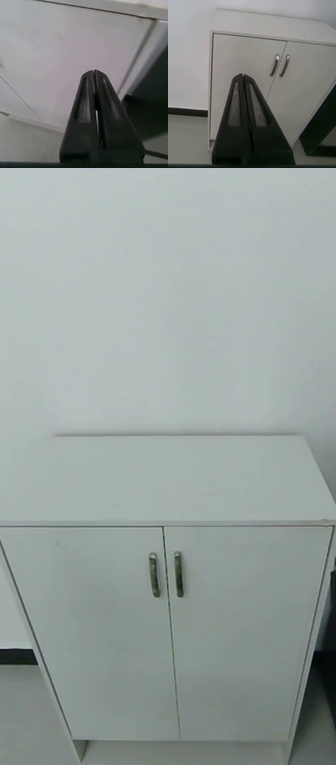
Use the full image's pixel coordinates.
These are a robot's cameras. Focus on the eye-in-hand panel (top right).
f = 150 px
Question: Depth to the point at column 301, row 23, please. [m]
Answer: 0.690 m.

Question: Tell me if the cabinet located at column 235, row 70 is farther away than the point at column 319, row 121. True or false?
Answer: False.

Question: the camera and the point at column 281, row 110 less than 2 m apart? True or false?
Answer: True.

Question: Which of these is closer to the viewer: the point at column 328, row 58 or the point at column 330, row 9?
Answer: The point at column 328, row 58.

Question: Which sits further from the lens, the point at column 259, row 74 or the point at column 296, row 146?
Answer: The point at column 296, row 146.

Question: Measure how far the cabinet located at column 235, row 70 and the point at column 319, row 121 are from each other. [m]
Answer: 0.634 m.

